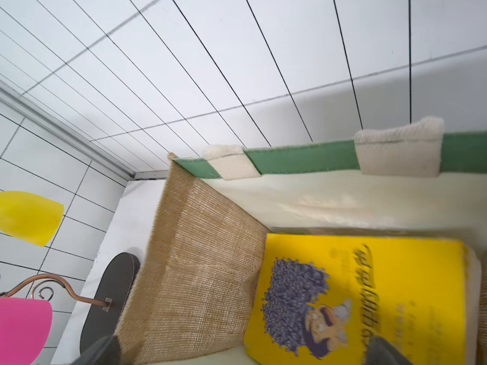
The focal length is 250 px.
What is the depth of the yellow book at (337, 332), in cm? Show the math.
Physical size ≈ 21.8 cm
Edges: (246, 330), (474, 337)
Apparent size = √((474 − 246)² + (337 − 330)²) = 228 px
Depth = focal length × physical size / apparent size = 250 × 21.8 / 228 = 23.9 cm
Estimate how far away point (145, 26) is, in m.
0.317
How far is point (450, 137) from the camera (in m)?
0.116
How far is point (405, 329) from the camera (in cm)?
20.4
